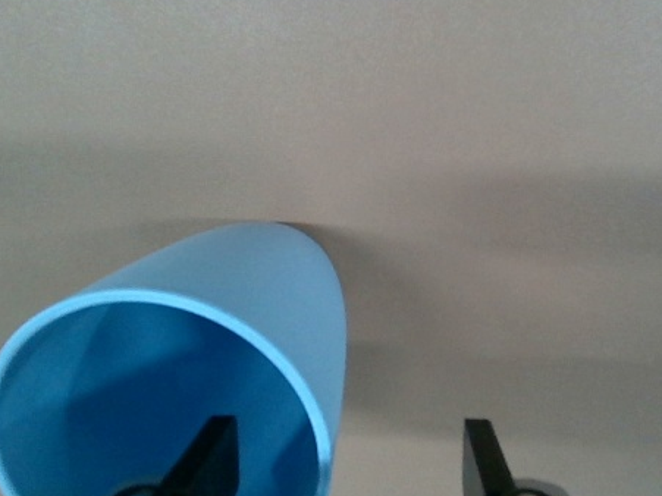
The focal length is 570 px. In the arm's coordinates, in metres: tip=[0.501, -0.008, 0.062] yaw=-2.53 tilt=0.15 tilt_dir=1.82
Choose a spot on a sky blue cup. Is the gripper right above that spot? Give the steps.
Sky blue cup: pixel (184, 399)
Where the gripper would land: (371, 345)
Error right in the image: about -0.058 m
Error up in the image: about 0.002 m
Image right, in the arm's axes = (cos(yaw), sin(yaw)) = (cos(-2.53), sin(-2.53)) = (-0.819, -0.574)
Image up, in the arm's axes = (-sin(yaw), cos(yaw)) = (0.574, -0.819)
Move = error right * image right + error up * image up = -0.058 * (-0.819, -0.574) + 0.002 * (0.574, -0.819) = (0.049, 0.032) m
New position = tip + move = (0.501, -0.008) + (0.049, 0.032) = (0.550, 0.024) m
Length of the move = sqrt(0.049^2 + 0.032^2) = 0.059 m
Lined up (within 0.02 m)? 0.059 >= 0.02, so no
